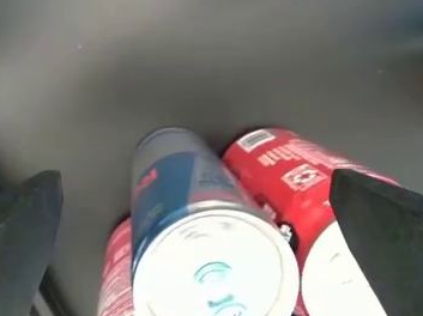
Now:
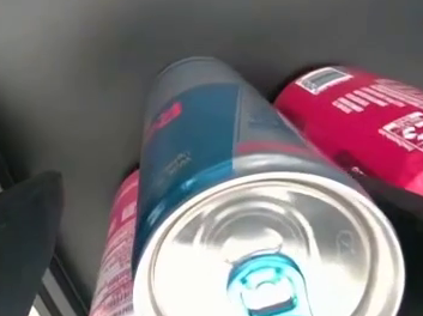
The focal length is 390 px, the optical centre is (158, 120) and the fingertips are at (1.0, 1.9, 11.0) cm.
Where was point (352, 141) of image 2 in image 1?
[265, 186]
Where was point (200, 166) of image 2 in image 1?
[169, 211]
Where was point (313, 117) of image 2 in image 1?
[245, 169]
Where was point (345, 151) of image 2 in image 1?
[261, 192]
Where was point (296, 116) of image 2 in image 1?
[235, 168]
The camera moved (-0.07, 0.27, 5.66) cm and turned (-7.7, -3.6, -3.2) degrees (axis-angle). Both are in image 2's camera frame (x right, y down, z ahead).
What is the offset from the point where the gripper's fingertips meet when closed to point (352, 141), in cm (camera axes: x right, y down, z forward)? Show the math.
Match in image 1: (265, 186)
Lens distortion: small
Without the rotation = (265, 186) rotated by (7.7, 3.6, 3.2) degrees = (288, 140)
Shift in x = 288 - 352 = -64 px
Pixels from centre = 288 - 158 = 130 px
Depth = (focal length * move right - pixels from centre * move ahead) / shift = (390 * (-0.07) - 130 * 5.66) / (-64) = (-27.3 - 735.8) / (-64) = -763.1 / (-64) = 11.9 cm
Right of the camera = (x - centre x) * depth / focal length = (352 - 158) * 11.9 / 390 = 5.9 cm
Down from the camera = (y - centre y) * depth / focal length = (141 - 120) * 11.9 / 390 = 0.6 cm
Offset = (right, down, depth) - fingertips = (5.9, 0.6, 11.9) - (1.0, 1.9, 11.0) = (4.9, -1.3, 0.9) cm
Is that point where the fingertips would close? maybe
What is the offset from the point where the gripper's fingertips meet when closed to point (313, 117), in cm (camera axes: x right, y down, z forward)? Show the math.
Match in image 1: (245, 169)
Lens distortion: small
Without the rotation = (245, 169) rotated by (7.7, 3.6, 3.2) degrees = (269, 122)
Shift in x = 269 - 313 = -44 px
Pixels from centre = 269 - 158 = 111 px
Depth = (focal length * move right - pixels from centre * move ahead) / shift = (390 * (-0.07) - 111 * 5.66) / (-44) = (-27.3 - 628.26) / (-44) = -655.56 / (-44) = 14.9 cm
Right of the camera = (x - centre x) * depth / focal length = (313 - 158) * 14.9 / 390 = 5.9 cm
Down from the camera = (y - centre y) * depth / focal length = (117 - 120) * 14.9 / 390 = -0.1 cm
Offset = (right, down, depth) - fingertips = (5.9, -0.1, 14.9) - (1.0, 1.9, 11.0) = (4.9, -2.0, 3.9) cm
Is that point where the fingertips would close? no
